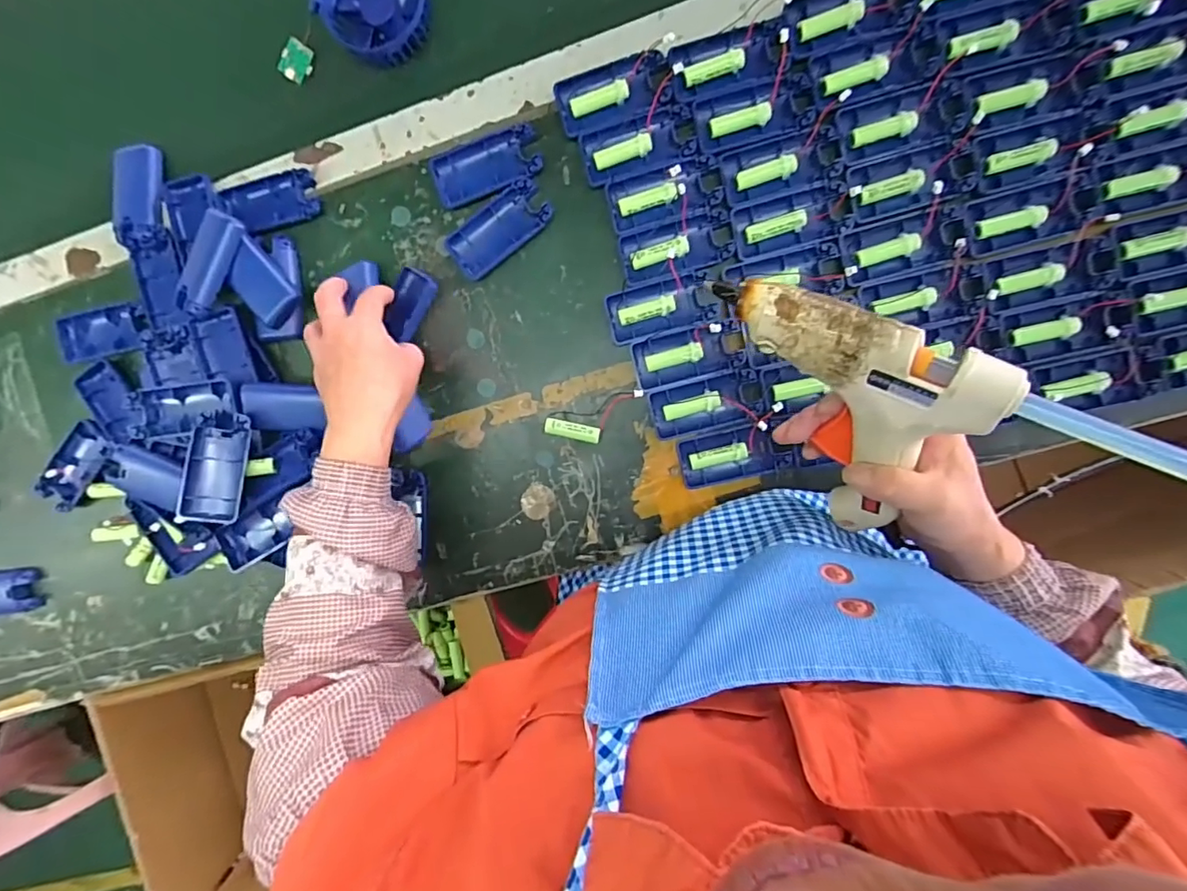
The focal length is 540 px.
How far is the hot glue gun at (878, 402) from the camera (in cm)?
30.0
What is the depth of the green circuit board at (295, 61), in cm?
47.8
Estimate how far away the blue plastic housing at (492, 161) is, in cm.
45.9
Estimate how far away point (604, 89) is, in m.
0.434
